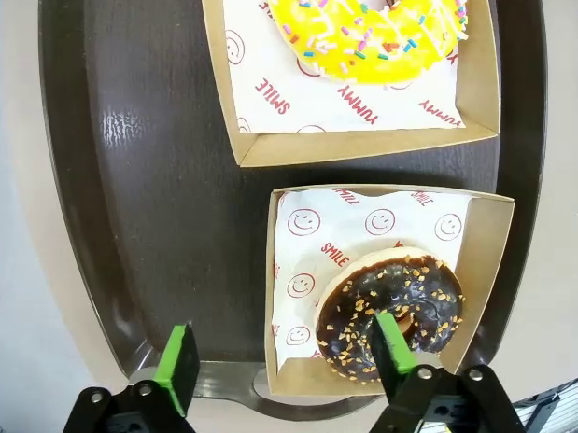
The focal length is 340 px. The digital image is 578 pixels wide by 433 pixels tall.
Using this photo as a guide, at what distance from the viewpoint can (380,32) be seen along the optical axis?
0.125 m

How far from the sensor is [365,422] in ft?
0.882

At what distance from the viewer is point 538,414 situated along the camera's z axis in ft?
1.659

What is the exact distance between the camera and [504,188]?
182 millimetres

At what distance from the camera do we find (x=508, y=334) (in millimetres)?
233

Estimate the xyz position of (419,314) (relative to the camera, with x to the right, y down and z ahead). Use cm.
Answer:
(7.4, 5.5, 17.6)

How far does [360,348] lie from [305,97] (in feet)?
0.464

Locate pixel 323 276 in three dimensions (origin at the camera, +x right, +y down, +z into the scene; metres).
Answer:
(0.021, 0.036, 0.199)

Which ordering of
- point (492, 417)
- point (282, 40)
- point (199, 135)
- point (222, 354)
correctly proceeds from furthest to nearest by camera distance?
point (222, 354)
point (199, 135)
point (282, 40)
point (492, 417)

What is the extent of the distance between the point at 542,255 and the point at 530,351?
109 millimetres

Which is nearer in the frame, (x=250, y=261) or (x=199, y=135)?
(x=199, y=135)

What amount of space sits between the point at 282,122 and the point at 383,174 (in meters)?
0.065

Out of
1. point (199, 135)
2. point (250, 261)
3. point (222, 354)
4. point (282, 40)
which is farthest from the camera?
point (222, 354)

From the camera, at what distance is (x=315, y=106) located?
6.65 inches

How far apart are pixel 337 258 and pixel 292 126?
0.079 metres

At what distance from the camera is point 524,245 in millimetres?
176

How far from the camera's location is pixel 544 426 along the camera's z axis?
0.539 m

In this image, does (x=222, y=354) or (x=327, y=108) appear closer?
(x=327, y=108)

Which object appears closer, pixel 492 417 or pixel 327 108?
pixel 492 417

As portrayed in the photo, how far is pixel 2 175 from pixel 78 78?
11.1 centimetres

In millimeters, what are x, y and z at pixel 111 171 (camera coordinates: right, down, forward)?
(-110, -29, 190)

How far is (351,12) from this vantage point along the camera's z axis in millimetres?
123

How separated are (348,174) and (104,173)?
150mm
